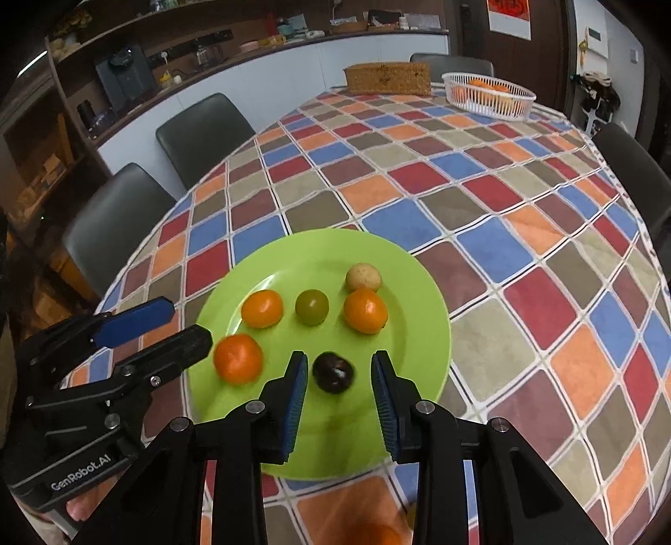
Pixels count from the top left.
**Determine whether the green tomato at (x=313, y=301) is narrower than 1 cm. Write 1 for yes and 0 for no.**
0

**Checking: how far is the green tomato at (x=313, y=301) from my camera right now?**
20.2 cm

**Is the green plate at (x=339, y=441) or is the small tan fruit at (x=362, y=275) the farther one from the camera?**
The small tan fruit

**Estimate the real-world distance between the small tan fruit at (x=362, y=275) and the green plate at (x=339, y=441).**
12.5 cm

